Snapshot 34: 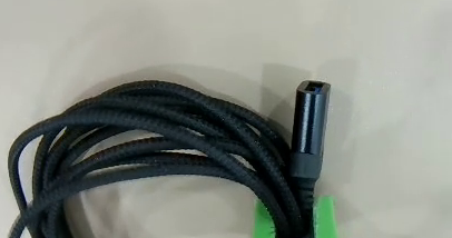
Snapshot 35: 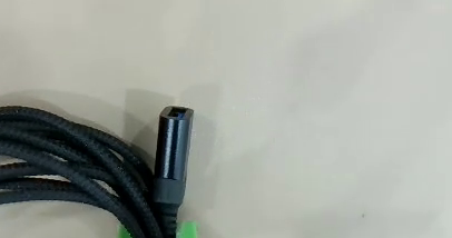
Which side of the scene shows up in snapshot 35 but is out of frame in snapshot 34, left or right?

right

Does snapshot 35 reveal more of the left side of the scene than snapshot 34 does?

no

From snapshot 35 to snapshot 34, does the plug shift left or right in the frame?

right

